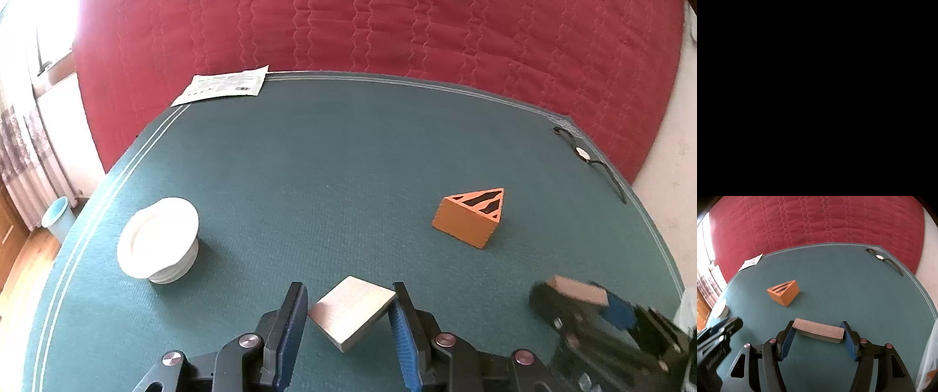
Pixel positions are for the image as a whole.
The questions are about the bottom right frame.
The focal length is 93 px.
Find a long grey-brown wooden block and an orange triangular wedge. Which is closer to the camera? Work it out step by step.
Long grey-brown wooden block: at (819, 331), depth: about 9.8 cm
Orange triangular wedge: at (785, 294), depth: about 14.8 cm
Comparison: 9.8 < 14.8
Closer: long grey-brown wooden block
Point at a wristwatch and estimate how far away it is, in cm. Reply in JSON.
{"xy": [880, 257], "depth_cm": 24.4}
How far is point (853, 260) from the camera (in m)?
0.25
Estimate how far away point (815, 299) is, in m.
0.17
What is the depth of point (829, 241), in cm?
38.2
